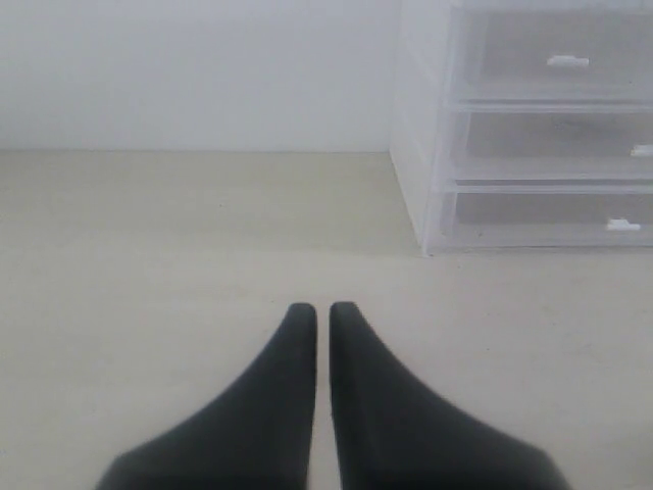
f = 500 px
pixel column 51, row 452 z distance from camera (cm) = 30.1
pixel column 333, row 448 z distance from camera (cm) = 30.5
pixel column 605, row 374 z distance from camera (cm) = 35.6
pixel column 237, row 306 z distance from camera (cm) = 41.4
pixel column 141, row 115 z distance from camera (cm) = 65.5
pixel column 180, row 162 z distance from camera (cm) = 65.4
